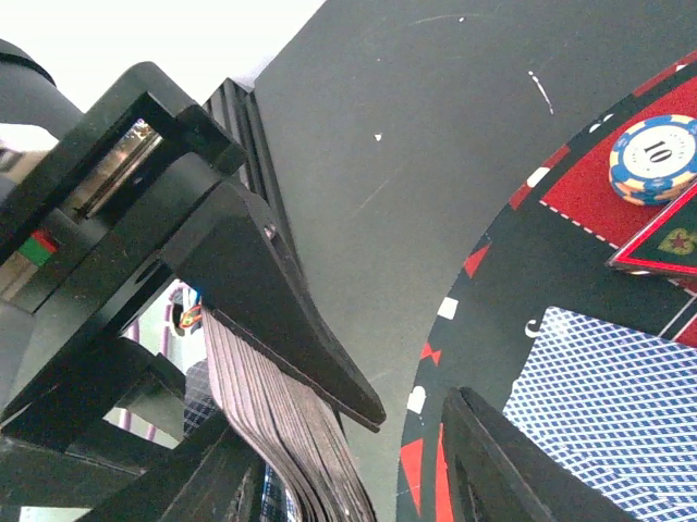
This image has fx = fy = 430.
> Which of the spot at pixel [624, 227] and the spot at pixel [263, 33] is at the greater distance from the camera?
It's the spot at pixel [263, 33].
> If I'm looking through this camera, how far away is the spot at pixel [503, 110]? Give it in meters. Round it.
The depth is 0.29 m.
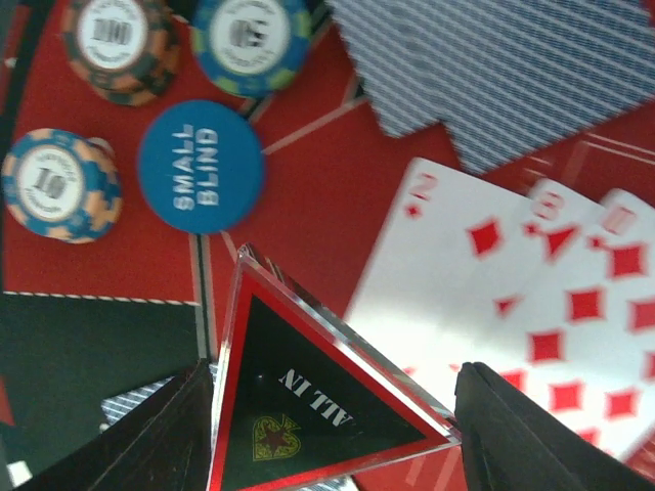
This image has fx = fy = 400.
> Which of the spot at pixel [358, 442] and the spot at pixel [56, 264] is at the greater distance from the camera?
It's the spot at pixel [56, 264].
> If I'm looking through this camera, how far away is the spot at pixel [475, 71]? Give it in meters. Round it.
The depth is 0.13 m.
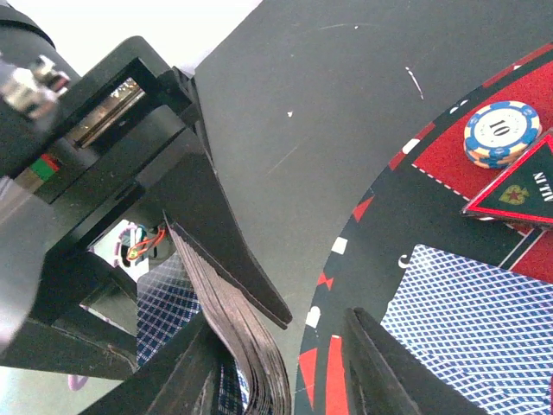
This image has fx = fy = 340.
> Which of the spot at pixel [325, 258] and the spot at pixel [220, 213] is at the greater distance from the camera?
It's the spot at pixel [325, 258].
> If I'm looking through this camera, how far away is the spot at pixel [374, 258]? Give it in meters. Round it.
The depth is 0.24 m.
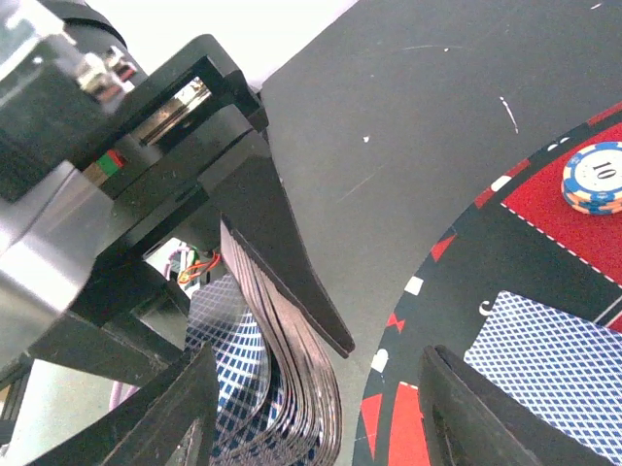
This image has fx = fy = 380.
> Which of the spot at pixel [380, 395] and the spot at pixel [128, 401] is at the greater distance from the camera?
It's the spot at pixel [380, 395].
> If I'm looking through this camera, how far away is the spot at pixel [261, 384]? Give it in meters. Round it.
The depth is 0.09 m.
